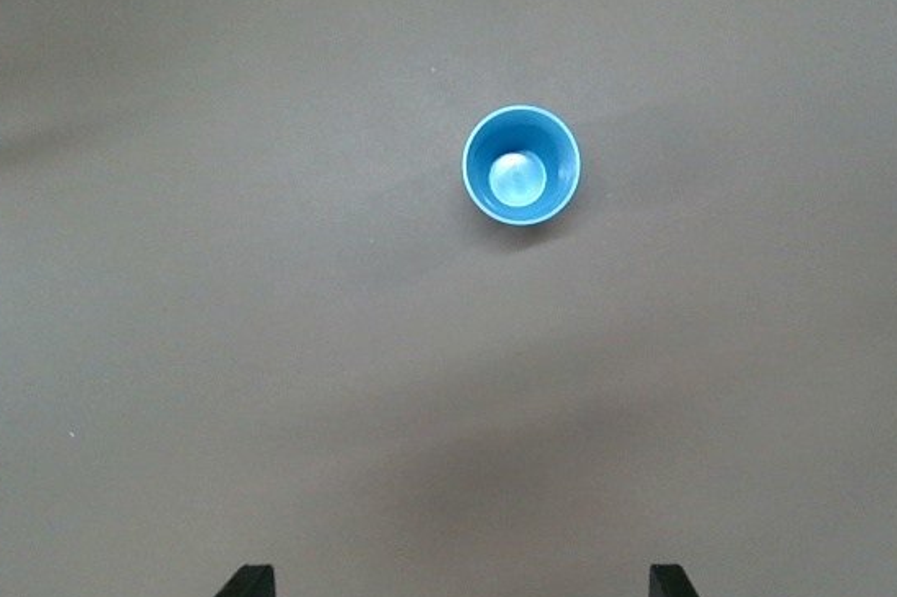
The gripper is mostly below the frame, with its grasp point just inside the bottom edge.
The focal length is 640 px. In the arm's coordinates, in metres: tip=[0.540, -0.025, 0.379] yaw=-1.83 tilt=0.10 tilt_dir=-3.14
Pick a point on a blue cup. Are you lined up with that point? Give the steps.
Blue cup: at (521, 166)
Spot straight below the gripper: (480, 330)
Error right in the image ≈ 0.038 m
Error up in the image ≈ 0.135 m
Image right, in the arm's axes = (cos(yaw), sin(yaw)) = (cos(-1.83), sin(-1.83)) = (-0.256, -0.967)
Image up, in the arm's axes = (-sin(yaw), cos(yaw)) = (0.967, -0.256)
Move = error right * image right + error up * image up = 0.038 * (-0.256, -0.967) + 0.135 * (0.967, -0.256) = (0.121, -0.071) m
Goal = tip + move = (0.540, -0.025) + (0.121, -0.071) = (0.661, -0.096) m
Distance to move = sqrt(0.121^2 + (-0.071)^2) = 0.140 m
Lined up (within 0.02 m)? 0.140 >= 0.02, so no
